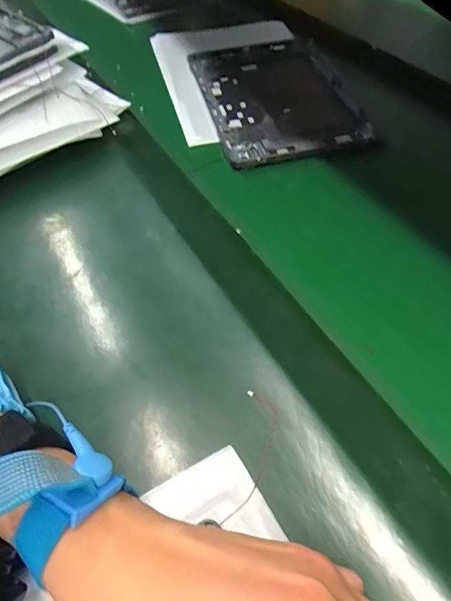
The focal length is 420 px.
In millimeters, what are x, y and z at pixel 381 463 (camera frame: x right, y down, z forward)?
(87, 90, 233)

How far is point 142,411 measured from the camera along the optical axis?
27.0cm

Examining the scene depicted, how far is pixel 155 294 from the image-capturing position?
0.32 meters

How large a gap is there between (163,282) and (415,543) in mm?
226

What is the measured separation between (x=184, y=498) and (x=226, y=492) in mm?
24

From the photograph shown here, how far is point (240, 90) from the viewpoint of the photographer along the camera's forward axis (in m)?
0.50

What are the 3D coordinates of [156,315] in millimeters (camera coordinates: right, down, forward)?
(-51, 11, 307)

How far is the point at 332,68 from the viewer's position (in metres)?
0.52

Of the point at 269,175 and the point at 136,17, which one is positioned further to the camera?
the point at 136,17

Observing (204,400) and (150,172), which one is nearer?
(204,400)

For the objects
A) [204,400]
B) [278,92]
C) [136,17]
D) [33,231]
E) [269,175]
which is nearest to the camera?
[204,400]

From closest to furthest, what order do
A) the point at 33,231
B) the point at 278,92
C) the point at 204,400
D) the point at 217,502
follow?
the point at 217,502
the point at 204,400
the point at 33,231
the point at 278,92

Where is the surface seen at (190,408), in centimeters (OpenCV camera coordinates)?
(-2.2, 6.9, 26.8)

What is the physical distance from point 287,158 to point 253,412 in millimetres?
270

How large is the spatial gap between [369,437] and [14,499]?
183mm

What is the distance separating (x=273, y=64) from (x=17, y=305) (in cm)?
43.8

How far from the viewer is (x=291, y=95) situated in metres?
0.49

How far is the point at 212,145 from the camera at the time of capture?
0.44 meters

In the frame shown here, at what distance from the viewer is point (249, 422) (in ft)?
0.84

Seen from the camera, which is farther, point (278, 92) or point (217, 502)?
point (278, 92)

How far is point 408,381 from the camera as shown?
277mm

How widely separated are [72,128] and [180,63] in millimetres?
220

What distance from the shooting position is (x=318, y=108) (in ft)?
1.54
